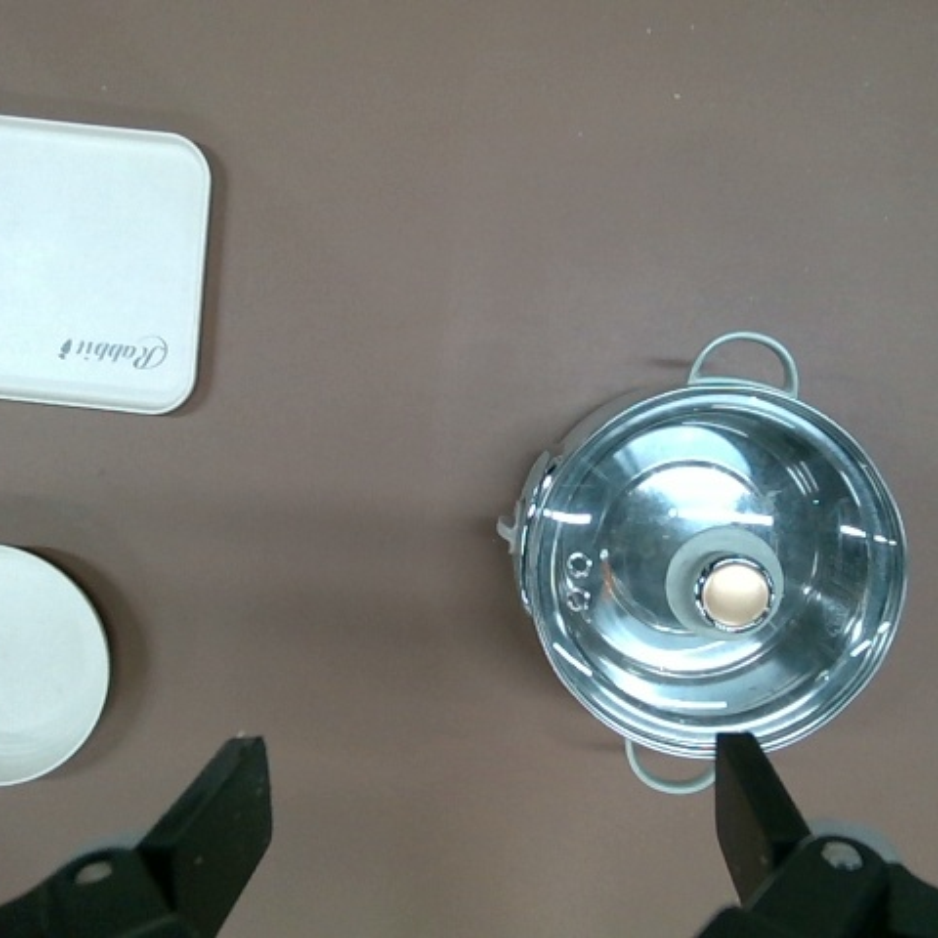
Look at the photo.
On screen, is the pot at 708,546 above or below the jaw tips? Above.
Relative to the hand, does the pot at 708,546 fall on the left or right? Right.
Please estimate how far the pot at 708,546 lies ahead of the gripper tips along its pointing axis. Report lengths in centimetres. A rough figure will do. ~28 centimetres.
